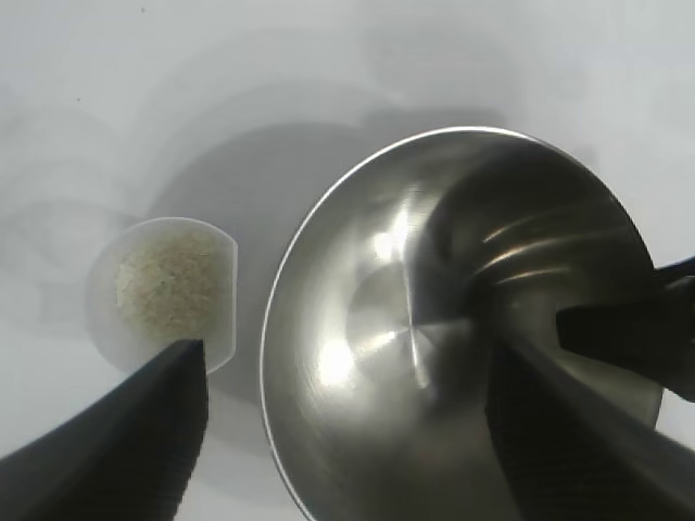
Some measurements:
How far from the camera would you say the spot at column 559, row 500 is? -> Roughly 3.5 in
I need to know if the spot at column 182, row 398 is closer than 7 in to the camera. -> Yep
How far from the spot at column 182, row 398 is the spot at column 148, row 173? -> Roughly 9.1 in
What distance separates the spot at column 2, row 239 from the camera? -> Roughly 11.4 in
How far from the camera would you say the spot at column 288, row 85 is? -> Roughly 13.2 in
